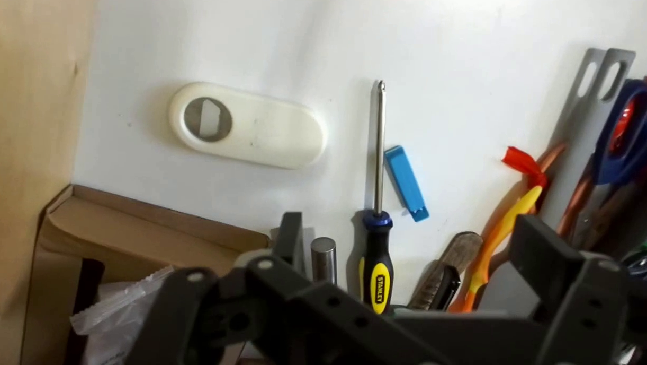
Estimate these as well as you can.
Is the gap between the camera and the cardboard box at <160, 216> smaller than 150 mm? (yes/no)
Answer:
No
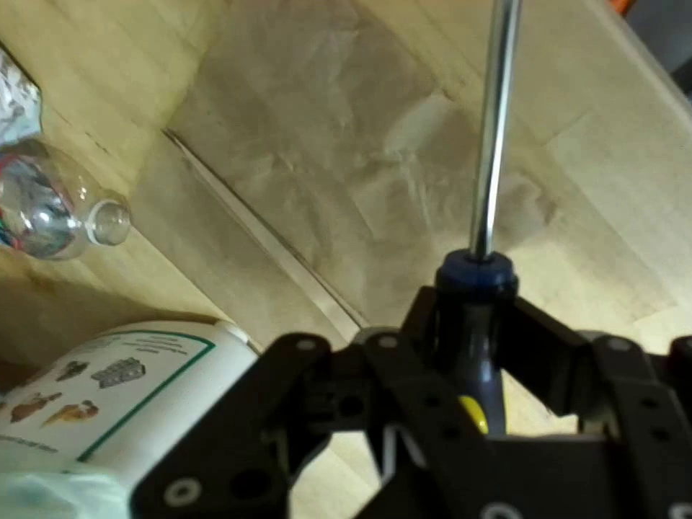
Is the gap between the camera and the yellow screwdriver at <478, 272> smaller than 280 mm? (yes/no)
Answer:
Yes
